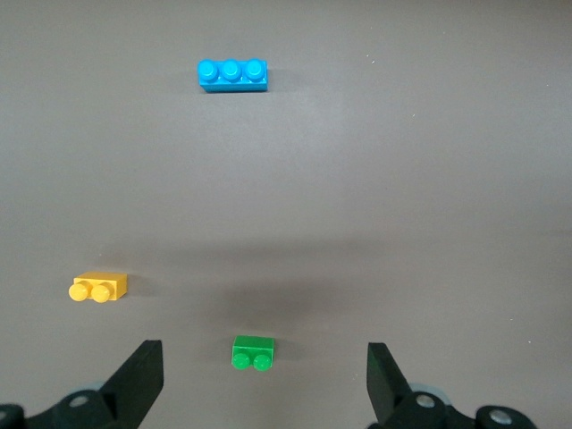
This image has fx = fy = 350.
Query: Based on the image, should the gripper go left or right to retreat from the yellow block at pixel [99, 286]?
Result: right
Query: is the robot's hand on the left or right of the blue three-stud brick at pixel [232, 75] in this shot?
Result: right
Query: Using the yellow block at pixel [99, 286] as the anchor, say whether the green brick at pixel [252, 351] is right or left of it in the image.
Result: right
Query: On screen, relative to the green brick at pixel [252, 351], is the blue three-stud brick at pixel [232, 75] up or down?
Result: up
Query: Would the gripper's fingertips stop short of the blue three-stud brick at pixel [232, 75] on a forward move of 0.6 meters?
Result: no
